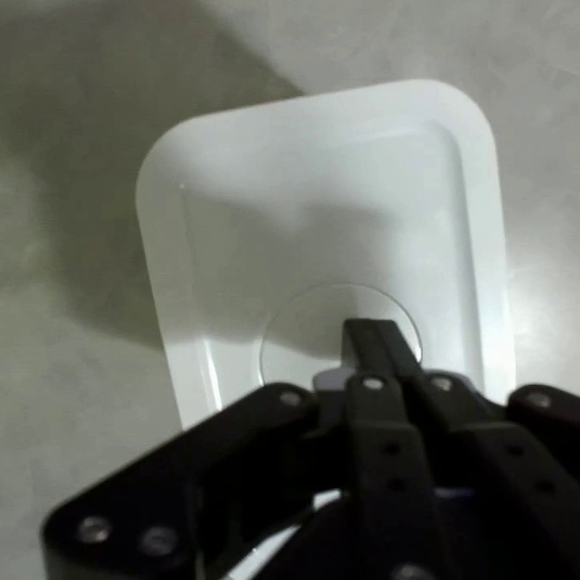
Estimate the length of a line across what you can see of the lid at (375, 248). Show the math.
Physical span ≈ 10.8 cm
Endpoints: (148, 271), (504, 236)
Apparent span = √((504 − 148)² + (271 − 236)²) = 358 px
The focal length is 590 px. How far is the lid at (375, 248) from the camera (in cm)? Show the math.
Depth = focal length × physical span ÷ apparent span = 590 × 10.8 ÷ 358 = 17.8 cm
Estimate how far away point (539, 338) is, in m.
0.36
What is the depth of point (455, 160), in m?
0.17
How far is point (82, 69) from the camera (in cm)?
31.6
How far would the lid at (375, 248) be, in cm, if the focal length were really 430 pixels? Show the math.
Depth = focal length × physical span ÷ apparent span = 430 × 10.8 ÷ 358 = 13.0 cm
